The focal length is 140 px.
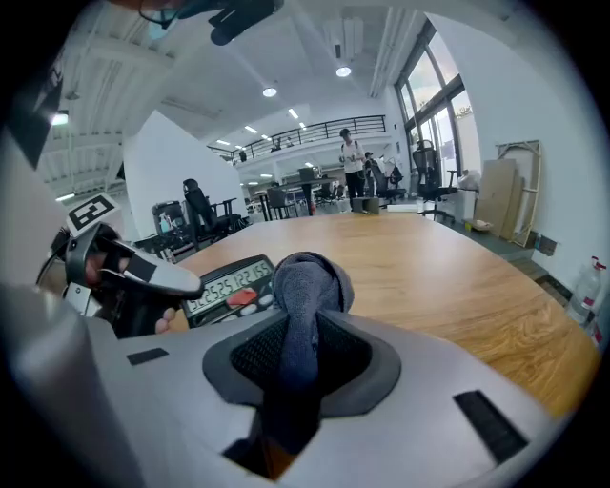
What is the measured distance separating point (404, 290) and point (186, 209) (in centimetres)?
383.2

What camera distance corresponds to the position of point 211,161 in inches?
139.51

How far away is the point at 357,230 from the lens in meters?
0.491

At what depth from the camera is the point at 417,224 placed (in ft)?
1.476

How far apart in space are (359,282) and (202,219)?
216.6 centimetres

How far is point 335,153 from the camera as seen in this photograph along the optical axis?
541.8cm

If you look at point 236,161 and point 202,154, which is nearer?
point 202,154

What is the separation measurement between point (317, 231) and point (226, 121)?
25.503 ft

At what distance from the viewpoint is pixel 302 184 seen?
1.472m

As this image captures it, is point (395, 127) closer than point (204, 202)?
No

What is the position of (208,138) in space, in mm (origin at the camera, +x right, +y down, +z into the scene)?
(-4867, -5099, 5437)

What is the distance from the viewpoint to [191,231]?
1257mm

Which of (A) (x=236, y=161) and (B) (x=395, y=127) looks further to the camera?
(A) (x=236, y=161)

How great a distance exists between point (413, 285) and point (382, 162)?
10.766 feet

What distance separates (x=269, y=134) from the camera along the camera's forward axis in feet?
18.155

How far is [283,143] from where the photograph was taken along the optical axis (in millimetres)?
5619

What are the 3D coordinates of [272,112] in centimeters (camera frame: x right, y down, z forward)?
(-142.0, -540.8, 479.4)

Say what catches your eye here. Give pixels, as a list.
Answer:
- cloth [303, 297]
- calculator [233, 283]
